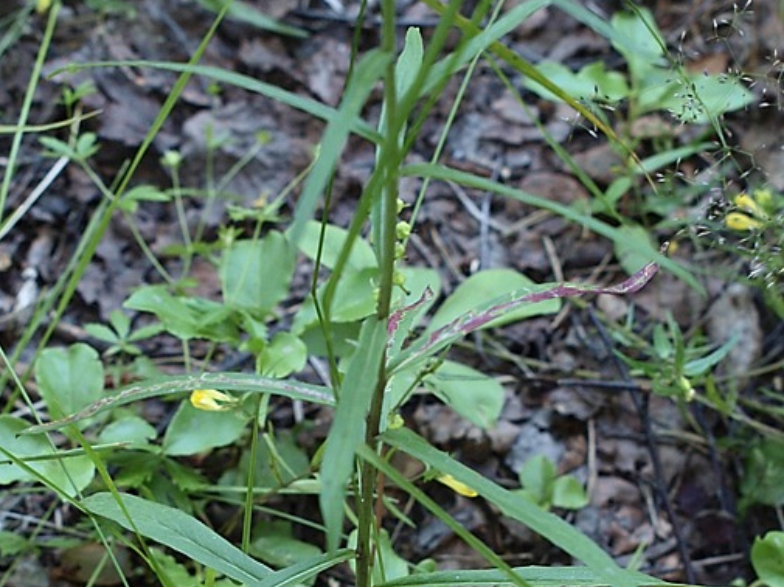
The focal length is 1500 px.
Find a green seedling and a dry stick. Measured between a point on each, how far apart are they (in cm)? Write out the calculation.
Green seedling: at (646, 81), depth ≈ 66.6 cm
Dry stick: at (663, 499), depth ≈ 56.1 cm
Gap across the image ≈ 17.6 cm
Depth gap = 66.6 − 56.1 = 10.5 cm
Total distance = √(gap across the image² + depth gap²) = √(17.6² + 10.5²) = 20.5 cm
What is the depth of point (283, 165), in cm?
66.8
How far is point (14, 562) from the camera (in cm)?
54.1
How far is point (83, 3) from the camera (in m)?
0.707
